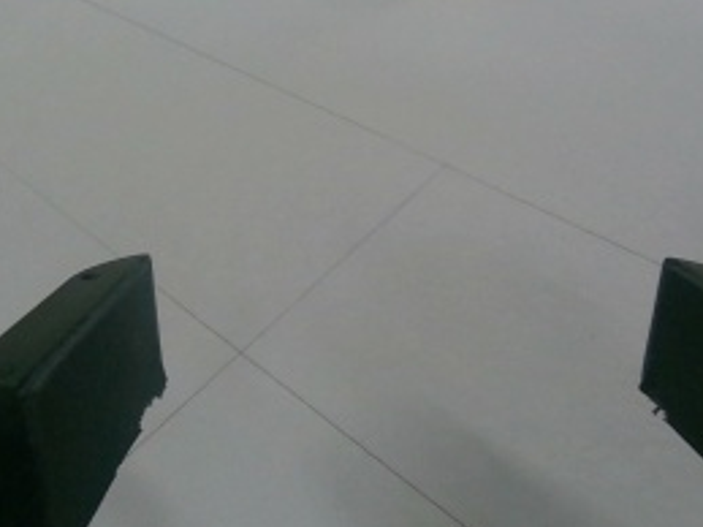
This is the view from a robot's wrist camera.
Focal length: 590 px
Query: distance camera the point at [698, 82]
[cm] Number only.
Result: 22.1
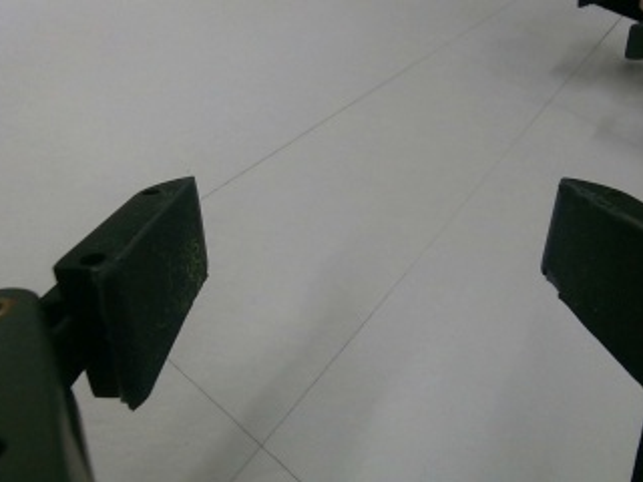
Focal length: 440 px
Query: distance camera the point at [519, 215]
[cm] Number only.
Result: 22.6
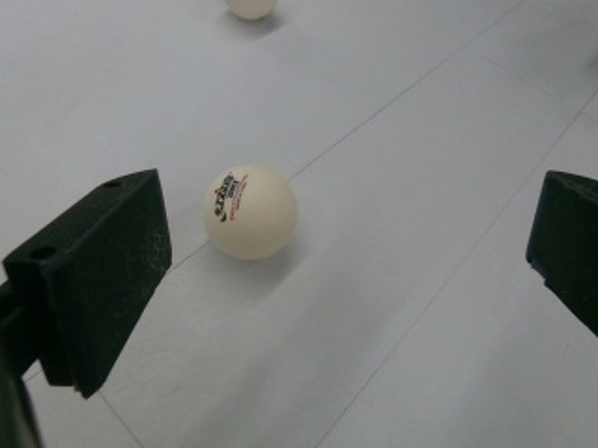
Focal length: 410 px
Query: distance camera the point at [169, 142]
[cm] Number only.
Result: 21.9
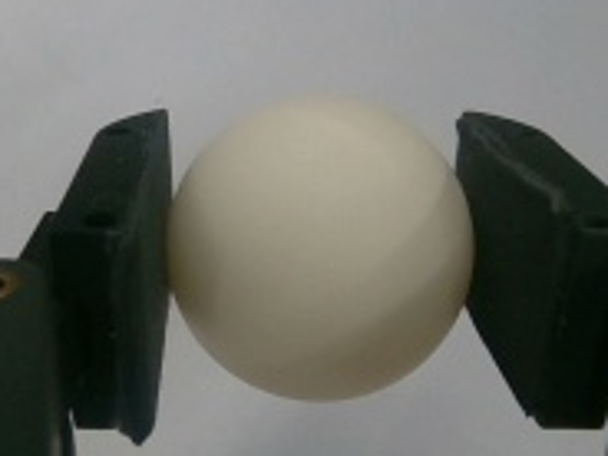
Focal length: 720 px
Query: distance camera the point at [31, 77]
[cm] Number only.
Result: 22.0
